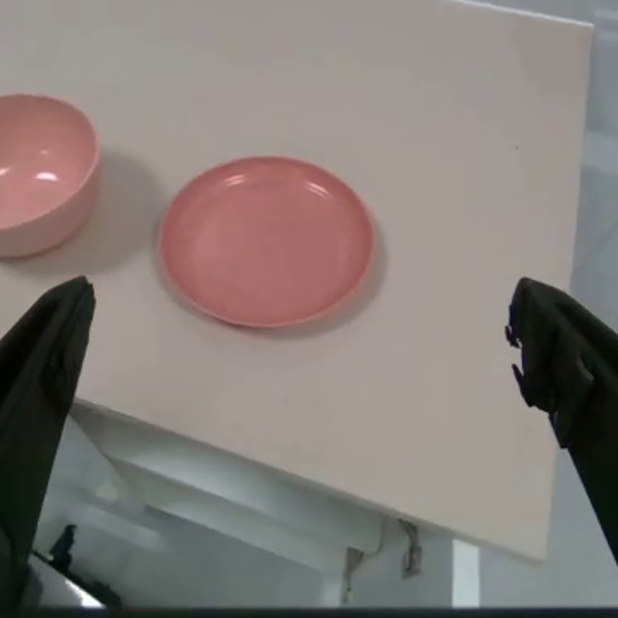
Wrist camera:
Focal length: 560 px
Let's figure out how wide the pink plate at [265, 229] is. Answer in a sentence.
Measured across, the pink plate at [265, 229] comes to 16.5 centimeters.
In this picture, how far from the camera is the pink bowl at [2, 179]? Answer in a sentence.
The pink bowl at [2, 179] lies at roughly 47.2 centimeters from the camera.
